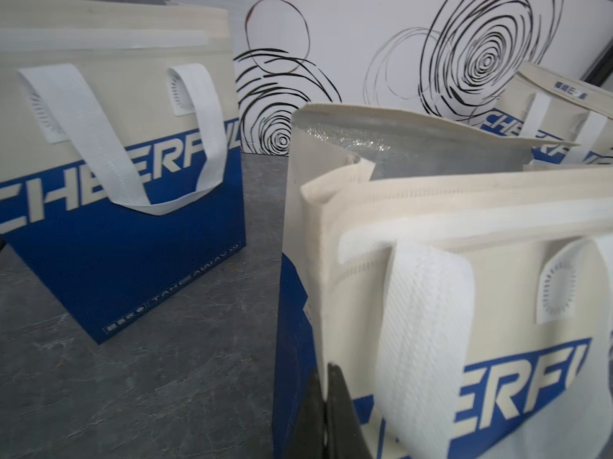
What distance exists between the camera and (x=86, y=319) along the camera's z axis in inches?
10.08

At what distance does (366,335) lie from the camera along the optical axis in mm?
93

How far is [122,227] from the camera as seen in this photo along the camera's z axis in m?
0.231

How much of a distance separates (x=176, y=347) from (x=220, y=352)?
1.94 inches

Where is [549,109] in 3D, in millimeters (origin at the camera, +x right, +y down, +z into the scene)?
(439, -203, 435)

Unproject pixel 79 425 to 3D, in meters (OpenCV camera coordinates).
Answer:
(-0.205, 0.167, 0.246)

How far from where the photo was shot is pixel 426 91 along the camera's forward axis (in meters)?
0.602

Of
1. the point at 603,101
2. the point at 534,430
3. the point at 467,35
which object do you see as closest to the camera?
the point at 534,430

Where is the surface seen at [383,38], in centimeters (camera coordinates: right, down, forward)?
(15.9, -36.7, 51.9)

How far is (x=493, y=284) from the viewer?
3.94 inches

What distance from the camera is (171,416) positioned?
0.845ft

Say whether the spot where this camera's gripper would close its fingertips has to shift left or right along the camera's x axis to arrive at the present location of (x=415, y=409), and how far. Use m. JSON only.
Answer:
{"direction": "right", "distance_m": 0.031}

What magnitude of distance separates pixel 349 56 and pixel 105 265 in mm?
542

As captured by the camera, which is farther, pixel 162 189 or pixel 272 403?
pixel 272 403

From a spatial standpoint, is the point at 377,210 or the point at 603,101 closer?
the point at 377,210

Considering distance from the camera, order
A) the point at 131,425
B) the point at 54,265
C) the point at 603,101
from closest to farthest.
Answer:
the point at 54,265 → the point at 131,425 → the point at 603,101

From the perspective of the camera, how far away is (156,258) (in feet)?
0.916

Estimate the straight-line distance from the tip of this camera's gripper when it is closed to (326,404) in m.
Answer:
0.023

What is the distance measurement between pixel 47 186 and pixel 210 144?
0.362 feet

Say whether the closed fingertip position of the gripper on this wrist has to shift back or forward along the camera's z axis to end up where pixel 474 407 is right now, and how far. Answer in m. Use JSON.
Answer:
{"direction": "forward", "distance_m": 0.017}

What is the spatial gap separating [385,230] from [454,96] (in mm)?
704

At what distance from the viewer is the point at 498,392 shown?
11.4cm

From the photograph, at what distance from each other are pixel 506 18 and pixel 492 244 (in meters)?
0.697

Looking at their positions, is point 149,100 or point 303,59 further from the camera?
point 303,59

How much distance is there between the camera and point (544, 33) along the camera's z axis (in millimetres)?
547

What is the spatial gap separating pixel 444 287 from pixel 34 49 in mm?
237

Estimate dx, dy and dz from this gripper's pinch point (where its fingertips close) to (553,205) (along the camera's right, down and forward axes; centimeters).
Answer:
(9.5, -6.1, 0.4)
